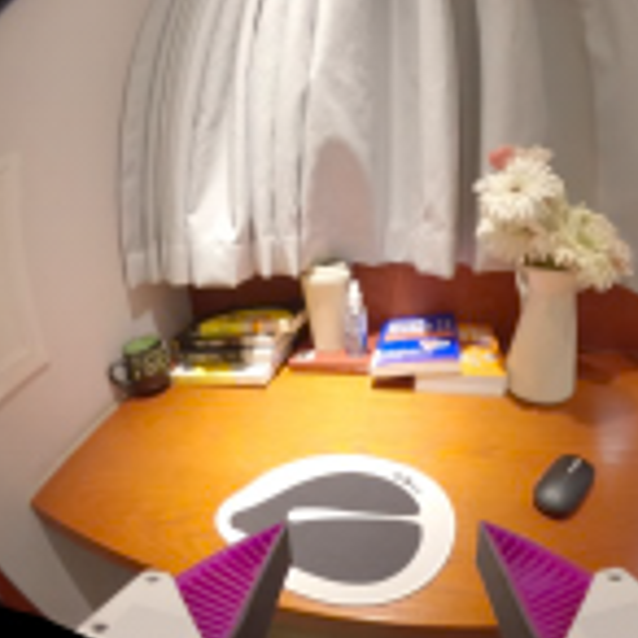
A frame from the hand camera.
[INFO] pixel column 426, row 299 rearward offset from pixel column 574, row 194: 0.19m.
[INFO] closer: pixel column 356, row 513 or pixel column 299, row 168: Pixel column 356, row 513.
[INFO] pixel column 124, row 229 distance from viewpoint: 0.66m.
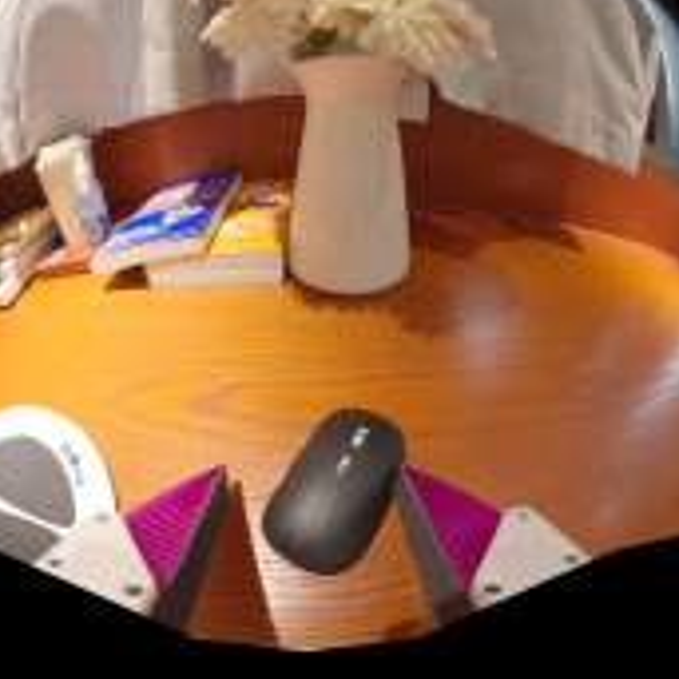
[INFO] pixel column 410, row 144 rearward offset from pixel column 176, row 470: 0.24m.
[INFO] closer: pixel column 486, row 133 or pixel column 565, row 129: Pixel column 565, row 129.
[INFO] pixel column 430, row 148 distance from viewpoint: 0.44m.
